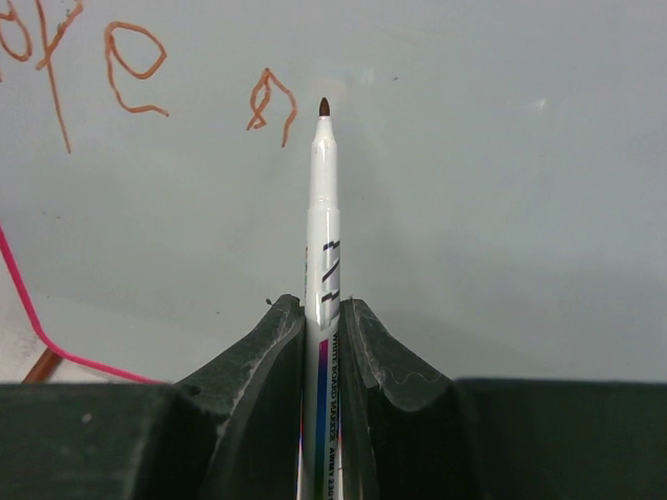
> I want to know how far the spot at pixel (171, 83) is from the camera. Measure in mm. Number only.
169
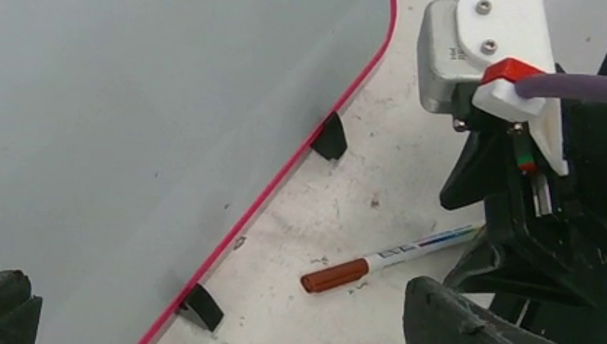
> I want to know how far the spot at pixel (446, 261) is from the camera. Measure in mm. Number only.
420
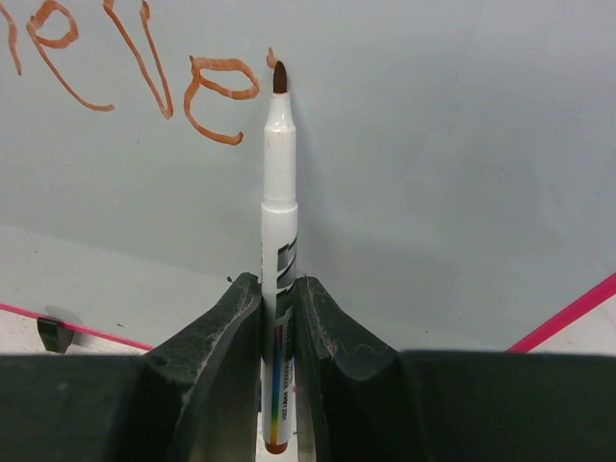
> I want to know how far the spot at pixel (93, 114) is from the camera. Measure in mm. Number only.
120
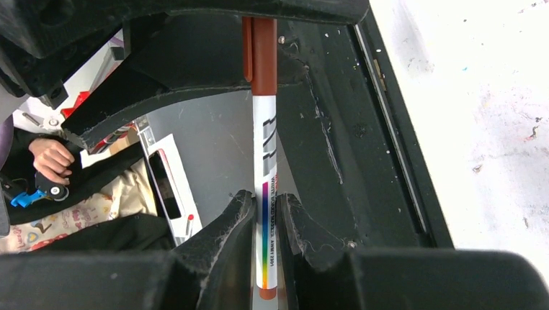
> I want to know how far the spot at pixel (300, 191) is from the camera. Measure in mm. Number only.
391
